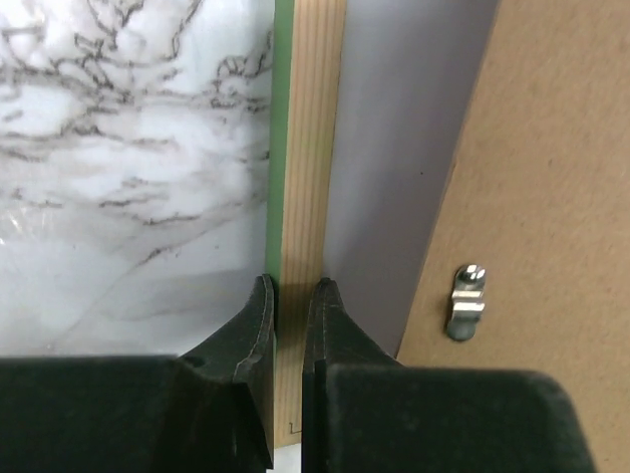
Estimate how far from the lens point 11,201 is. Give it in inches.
4.4
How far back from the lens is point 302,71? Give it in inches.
4.4
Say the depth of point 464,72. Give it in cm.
15.3
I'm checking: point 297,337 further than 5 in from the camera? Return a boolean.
False
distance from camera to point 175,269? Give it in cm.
13.8
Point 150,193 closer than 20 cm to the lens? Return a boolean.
True
